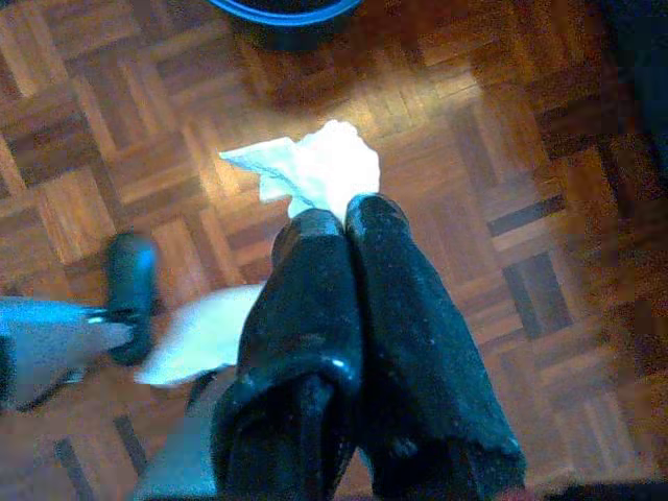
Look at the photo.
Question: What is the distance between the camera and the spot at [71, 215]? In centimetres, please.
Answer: About 63.2 centimetres.

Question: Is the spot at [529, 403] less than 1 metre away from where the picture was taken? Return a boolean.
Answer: true

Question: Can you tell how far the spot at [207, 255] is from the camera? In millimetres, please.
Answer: It's roughly 644 millimetres from the lens.

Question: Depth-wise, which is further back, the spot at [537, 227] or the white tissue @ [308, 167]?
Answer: The spot at [537, 227] is deeper.

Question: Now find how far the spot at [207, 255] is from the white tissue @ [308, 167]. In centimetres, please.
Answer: Around 58.1 centimetres.

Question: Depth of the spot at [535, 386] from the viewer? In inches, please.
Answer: About 27.0 inches from the camera.

